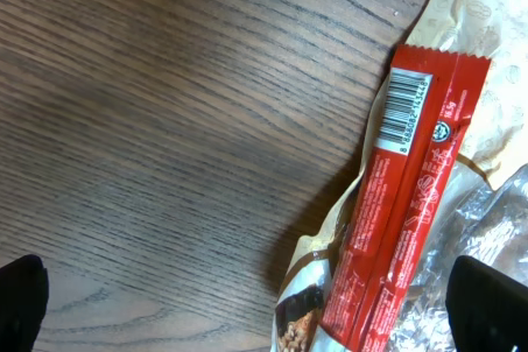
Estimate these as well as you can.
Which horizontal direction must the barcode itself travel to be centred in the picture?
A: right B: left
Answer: B: left
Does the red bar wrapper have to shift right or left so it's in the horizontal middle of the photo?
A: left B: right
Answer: A: left
